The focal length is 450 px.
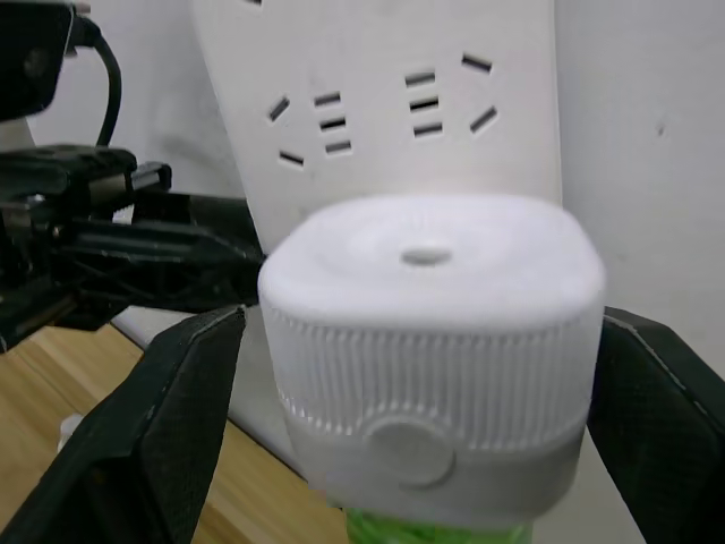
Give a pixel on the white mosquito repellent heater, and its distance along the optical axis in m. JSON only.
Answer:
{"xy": [431, 341], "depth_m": 0.062}

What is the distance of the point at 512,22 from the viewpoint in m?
0.088

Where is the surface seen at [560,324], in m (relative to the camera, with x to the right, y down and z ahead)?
(0.028, 0.007, 0.063)

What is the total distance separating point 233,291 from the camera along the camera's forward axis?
0.132 m

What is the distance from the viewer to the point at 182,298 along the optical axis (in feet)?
0.447

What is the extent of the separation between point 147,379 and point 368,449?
3.5 cm

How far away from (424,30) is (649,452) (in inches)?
3.42

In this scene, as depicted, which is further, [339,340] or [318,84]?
[318,84]

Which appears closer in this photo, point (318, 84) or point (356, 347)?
point (356, 347)

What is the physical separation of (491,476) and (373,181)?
6.8 cm

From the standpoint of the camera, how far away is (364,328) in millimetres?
64

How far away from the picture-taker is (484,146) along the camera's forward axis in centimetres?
10.0

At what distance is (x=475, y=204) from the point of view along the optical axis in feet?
0.299

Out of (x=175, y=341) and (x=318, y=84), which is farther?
(x=318, y=84)

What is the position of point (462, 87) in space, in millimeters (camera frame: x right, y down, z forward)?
(21, -40, 95)

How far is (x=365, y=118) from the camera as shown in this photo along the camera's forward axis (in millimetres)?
101

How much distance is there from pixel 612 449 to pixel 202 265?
0.108 metres

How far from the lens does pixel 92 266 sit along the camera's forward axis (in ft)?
0.443
